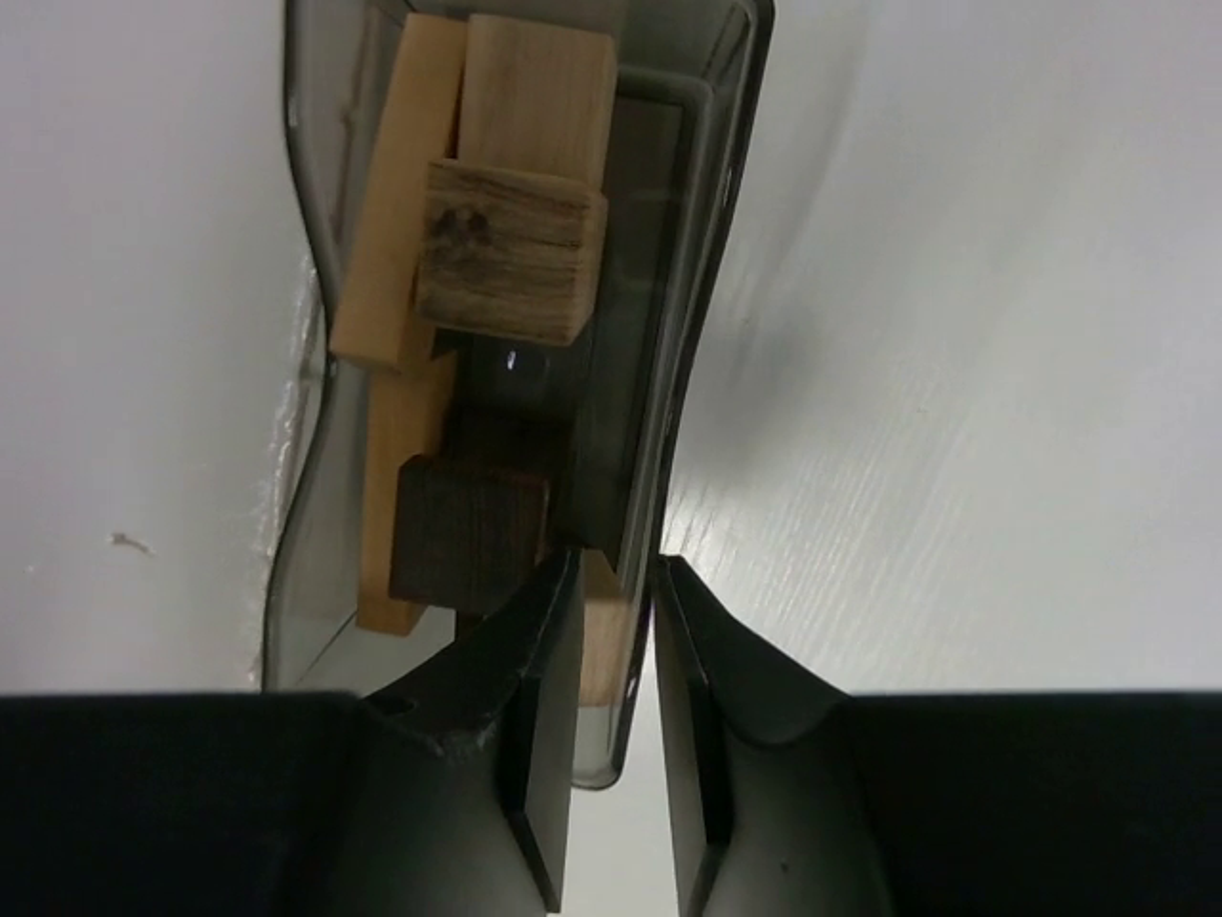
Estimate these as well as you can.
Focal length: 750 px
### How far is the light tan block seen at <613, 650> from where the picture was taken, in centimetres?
It's about 17.3 cm away.

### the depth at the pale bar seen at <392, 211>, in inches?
Maybe 5.9 in.

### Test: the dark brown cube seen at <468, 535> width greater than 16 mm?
Yes.

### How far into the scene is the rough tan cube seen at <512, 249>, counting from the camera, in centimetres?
Roughly 13.3 cm.

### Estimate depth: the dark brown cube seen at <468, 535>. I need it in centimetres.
Depth: 15.0 cm.

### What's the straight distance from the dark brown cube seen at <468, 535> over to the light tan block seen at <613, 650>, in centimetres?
Around 4.7 cm, point to point.

